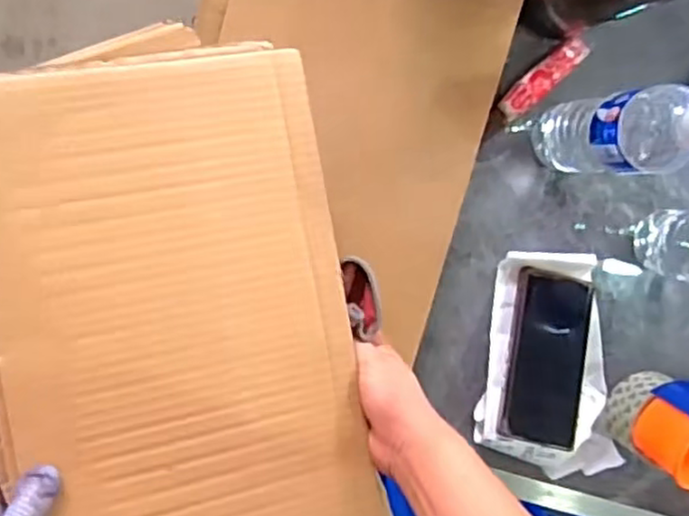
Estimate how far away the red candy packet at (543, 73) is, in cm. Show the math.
Opposite edges: (502, 116), (583, 38)
Physical size: about 10.7 cm
Apparent size = sqrt((583 - 502)^2 + (116 - 38)^2) = 112 px
Focal length: about 670 px
Depth = focal length * physical size / apparent size = 670 * 10.7 / 112 = 64.0 cm
